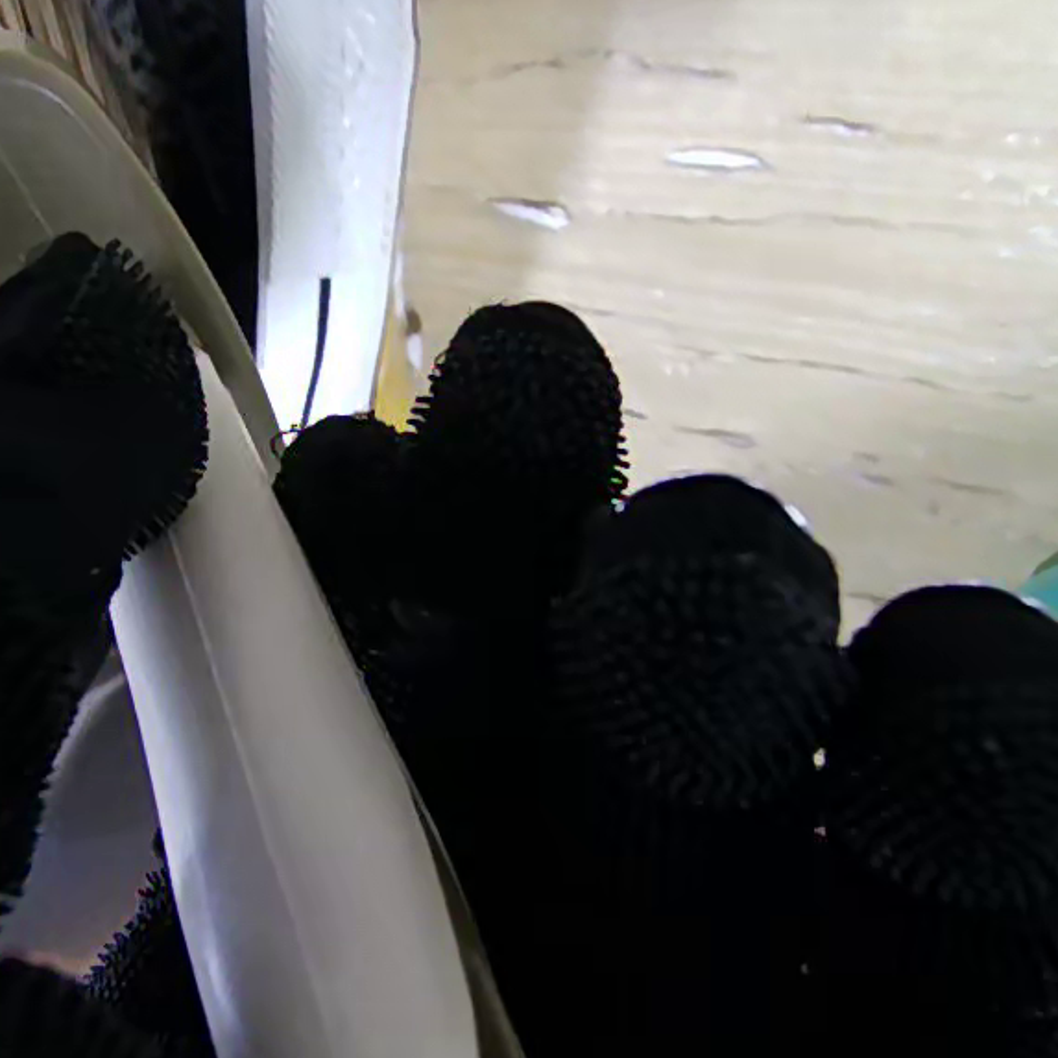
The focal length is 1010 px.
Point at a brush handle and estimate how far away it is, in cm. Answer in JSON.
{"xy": [312, 903], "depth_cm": 7.7}
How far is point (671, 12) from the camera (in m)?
0.183
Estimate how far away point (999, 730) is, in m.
0.076
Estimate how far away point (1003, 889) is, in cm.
8.0
